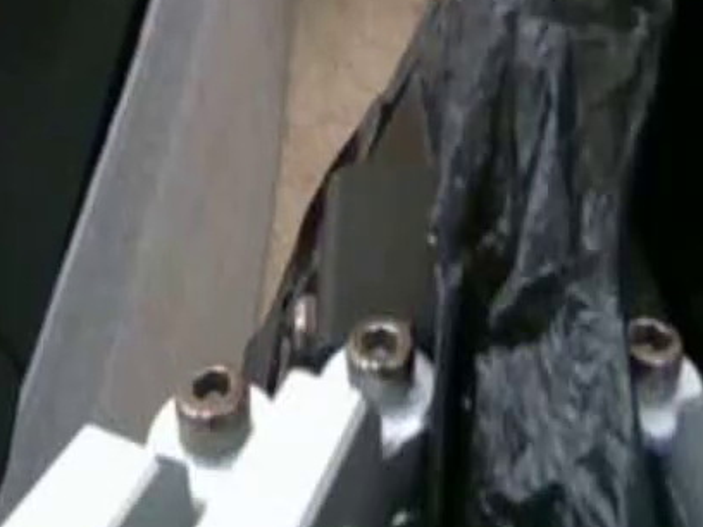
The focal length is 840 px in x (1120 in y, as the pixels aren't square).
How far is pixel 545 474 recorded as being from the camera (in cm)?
8.9

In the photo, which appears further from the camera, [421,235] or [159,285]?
[159,285]

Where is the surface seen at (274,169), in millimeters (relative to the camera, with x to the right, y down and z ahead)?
(-70, -65, 768)

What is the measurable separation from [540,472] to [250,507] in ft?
0.100

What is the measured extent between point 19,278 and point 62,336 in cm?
3.4

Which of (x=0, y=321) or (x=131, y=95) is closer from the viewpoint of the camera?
(x=0, y=321)

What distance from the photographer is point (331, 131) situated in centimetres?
79.6

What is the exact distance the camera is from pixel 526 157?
0.335 ft

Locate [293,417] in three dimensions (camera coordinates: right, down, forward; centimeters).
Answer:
(-0.6, 1.2, 9.1)

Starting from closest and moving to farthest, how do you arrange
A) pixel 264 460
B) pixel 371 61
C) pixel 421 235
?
pixel 264 460
pixel 421 235
pixel 371 61

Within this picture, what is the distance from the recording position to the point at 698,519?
0.299 feet

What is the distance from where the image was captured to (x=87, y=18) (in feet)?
1.760

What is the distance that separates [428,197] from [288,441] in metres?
0.041

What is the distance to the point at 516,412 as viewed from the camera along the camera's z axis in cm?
9.3

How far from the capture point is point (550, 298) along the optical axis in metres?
0.097

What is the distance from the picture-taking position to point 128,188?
52.6 centimetres

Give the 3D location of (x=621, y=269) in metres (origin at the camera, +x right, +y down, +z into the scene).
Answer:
(0.031, 0.000, 0.098)

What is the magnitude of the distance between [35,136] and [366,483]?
1.386 feet

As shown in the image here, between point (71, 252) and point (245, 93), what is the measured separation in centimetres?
24.7

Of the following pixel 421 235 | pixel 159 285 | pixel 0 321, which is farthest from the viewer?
pixel 159 285

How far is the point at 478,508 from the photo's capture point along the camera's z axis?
0.302 ft

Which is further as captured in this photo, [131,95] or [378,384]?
[131,95]
